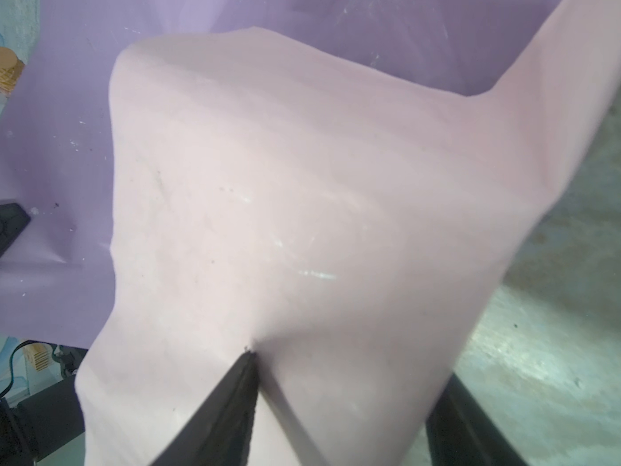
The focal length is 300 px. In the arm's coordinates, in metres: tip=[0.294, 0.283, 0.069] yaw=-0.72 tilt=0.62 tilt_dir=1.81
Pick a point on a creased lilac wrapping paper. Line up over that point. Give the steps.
Creased lilac wrapping paper: at (440, 30)
Spot straight below the gripper: (405, 298)
Error right in the picture: about 0.013 m
Error up in the picture: about 0.111 m
Picture right, in the arm's axes = (cos(yaw), sin(yaw)) = (cos(-0.72), sin(-0.72)) = (0.752, -0.659)
Picture up, in the arm's axes = (-sin(yaw), cos(yaw)) = (0.659, 0.752)
Move = error right * picture right + error up * picture up = 0.013 * (0.752, -0.659) + 0.111 * (0.659, 0.752) = (0.083, 0.075) m
Target = tip + move = (0.294, 0.283) + (0.083, 0.075) = (0.377, 0.358) m
Distance to move = sqrt(0.083^2 + 0.075^2) = 0.112 m
Already lined up (within 0.02 m)? 0.112 >= 0.02, so no
